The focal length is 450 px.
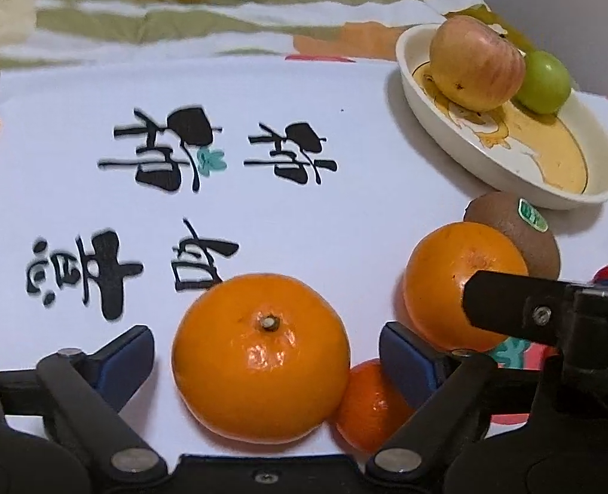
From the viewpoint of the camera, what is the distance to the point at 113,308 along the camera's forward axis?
0.581ft

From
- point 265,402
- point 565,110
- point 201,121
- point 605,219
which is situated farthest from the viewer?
point 565,110

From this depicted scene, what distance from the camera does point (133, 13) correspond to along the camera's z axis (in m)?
0.636

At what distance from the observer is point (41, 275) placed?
176 millimetres

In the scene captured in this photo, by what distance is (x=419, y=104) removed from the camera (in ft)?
0.859

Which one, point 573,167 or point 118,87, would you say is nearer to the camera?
point 118,87

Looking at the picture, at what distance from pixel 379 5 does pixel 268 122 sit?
639 millimetres

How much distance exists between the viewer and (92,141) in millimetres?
227

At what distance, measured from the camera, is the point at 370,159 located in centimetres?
26.5

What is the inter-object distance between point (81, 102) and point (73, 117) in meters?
0.016

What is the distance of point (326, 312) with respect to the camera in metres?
0.150

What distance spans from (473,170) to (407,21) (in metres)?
0.621

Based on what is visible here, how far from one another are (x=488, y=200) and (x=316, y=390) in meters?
0.142

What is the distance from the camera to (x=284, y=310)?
14.2 centimetres

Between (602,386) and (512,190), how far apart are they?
7.50 inches

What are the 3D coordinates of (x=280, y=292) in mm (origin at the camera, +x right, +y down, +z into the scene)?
(-8, 15, 146)

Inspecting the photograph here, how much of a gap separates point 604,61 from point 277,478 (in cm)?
120.2

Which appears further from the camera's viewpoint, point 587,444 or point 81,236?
point 81,236

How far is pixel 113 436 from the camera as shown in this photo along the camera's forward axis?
0.067 metres

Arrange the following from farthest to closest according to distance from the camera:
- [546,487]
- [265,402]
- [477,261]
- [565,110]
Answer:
[565,110]
[477,261]
[265,402]
[546,487]

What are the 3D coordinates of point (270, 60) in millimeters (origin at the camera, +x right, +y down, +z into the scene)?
(-23, -139, 313)

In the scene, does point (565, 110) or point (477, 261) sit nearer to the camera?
point (477, 261)

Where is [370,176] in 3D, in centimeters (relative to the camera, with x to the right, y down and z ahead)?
(3.9, -4.1, 25.6)
